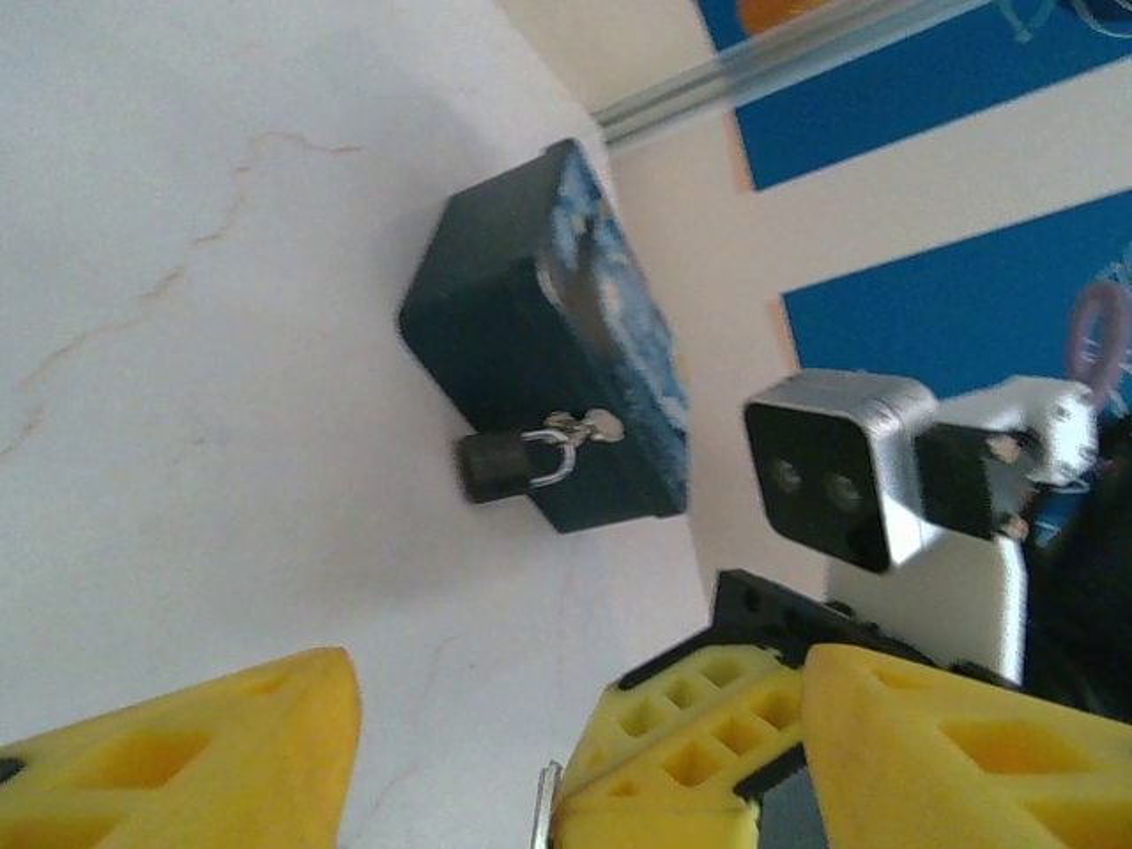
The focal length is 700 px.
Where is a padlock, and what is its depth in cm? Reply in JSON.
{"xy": [512, 466], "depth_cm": 31.8}
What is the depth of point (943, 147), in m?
0.642
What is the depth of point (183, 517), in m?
0.191
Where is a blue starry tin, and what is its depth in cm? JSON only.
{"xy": [550, 336], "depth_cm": 29.0}
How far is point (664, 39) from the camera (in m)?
0.660
